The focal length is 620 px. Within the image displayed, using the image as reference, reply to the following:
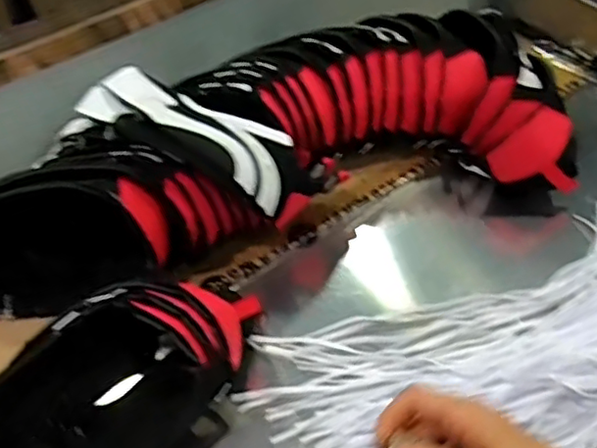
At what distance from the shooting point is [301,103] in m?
0.681

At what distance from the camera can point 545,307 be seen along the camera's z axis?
0.552 m

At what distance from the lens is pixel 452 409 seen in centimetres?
34.3

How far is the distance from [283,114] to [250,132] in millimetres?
70

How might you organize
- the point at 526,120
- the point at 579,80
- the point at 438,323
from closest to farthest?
the point at 438,323, the point at 526,120, the point at 579,80

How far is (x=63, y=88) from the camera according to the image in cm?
77.8

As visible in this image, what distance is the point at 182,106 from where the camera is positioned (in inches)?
23.90

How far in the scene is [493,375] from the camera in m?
0.488

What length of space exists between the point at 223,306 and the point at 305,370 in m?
0.094

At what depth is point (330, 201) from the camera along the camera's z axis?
0.710m

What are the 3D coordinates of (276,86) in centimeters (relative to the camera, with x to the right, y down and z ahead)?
(-1.8, -14.0, 67.4)

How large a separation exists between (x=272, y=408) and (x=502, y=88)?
0.392 metres

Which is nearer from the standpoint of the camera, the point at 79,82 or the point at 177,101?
the point at 177,101

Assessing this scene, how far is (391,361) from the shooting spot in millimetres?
547

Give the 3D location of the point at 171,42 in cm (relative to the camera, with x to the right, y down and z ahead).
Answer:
(-14.7, -21.5, 81.4)

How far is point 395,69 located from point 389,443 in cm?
45.2

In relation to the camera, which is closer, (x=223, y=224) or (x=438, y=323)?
(x=438, y=323)

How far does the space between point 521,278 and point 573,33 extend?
1.209 feet

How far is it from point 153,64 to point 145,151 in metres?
0.225

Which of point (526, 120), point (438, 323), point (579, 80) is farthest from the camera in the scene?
point (579, 80)

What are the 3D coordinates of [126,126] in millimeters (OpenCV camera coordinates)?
(-147, -83, 595)

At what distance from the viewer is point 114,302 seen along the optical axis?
51.8 cm
